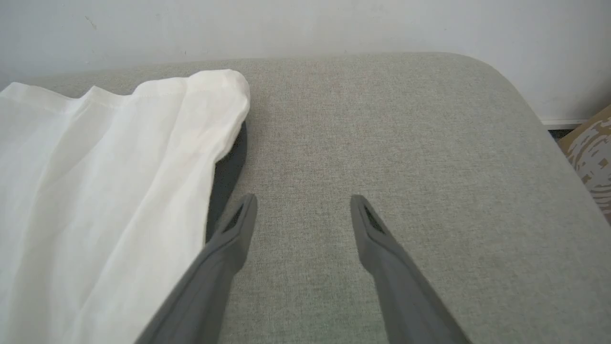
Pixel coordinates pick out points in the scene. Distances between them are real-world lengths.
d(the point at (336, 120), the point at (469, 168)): 119 mm
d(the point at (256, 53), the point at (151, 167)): 306 mm
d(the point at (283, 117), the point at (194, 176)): 95 mm
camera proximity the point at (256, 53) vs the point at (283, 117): The point at (283, 117)
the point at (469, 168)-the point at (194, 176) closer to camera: The point at (194, 176)
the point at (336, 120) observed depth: 215 mm
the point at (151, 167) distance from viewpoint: 170 mm
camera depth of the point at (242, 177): 180 mm
